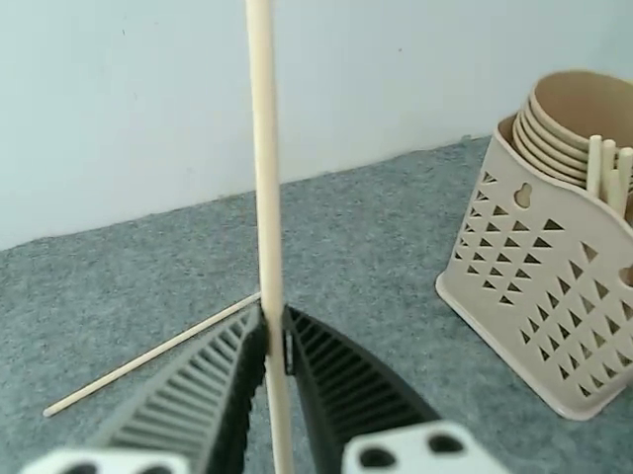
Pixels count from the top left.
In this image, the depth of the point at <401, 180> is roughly 0.509 m.
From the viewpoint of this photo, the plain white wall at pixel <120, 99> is 0.388 m away.
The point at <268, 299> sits 0.125 m from the camera.
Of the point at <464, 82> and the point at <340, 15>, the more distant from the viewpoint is the point at <464, 82>.
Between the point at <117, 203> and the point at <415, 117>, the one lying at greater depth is the point at <415, 117>.
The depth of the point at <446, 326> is 0.357 m.
